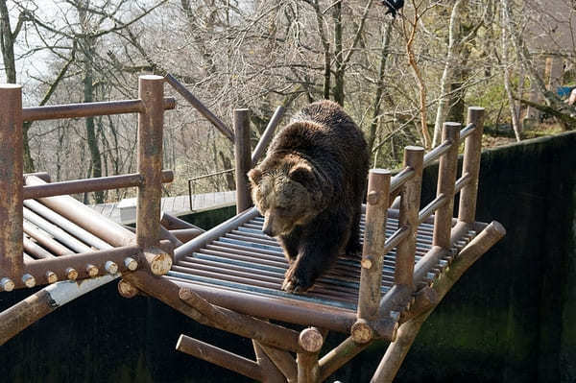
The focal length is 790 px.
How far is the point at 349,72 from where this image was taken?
1085cm

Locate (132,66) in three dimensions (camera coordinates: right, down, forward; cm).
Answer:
(-259, -208, 1314)

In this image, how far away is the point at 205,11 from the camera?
11.0 meters

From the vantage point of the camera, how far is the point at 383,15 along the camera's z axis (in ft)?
34.6

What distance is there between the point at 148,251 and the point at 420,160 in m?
1.40

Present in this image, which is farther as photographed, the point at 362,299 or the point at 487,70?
the point at 487,70

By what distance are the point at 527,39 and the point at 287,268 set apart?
289 inches

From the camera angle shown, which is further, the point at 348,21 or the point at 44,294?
the point at 348,21

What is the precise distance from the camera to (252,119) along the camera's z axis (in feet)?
43.9

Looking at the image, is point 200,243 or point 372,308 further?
point 200,243

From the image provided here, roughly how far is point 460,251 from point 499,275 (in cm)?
283

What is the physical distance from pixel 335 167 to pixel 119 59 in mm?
10337

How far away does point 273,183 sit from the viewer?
416cm

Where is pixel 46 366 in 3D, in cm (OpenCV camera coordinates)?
(-177, 128, 576)

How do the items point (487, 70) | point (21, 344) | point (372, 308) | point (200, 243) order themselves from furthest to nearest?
point (487, 70), point (21, 344), point (200, 243), point (372, 308)

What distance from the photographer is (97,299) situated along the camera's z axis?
19.4ft

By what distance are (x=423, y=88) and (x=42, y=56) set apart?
7.61m

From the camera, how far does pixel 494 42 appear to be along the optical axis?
10773 millimetres

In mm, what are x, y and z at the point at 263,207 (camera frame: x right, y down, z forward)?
(-131, 88, 4219)

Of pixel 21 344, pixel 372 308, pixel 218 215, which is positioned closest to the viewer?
pixel 372 308

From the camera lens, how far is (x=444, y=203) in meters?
4.51

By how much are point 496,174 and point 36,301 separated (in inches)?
191

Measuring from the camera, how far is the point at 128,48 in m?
14.2
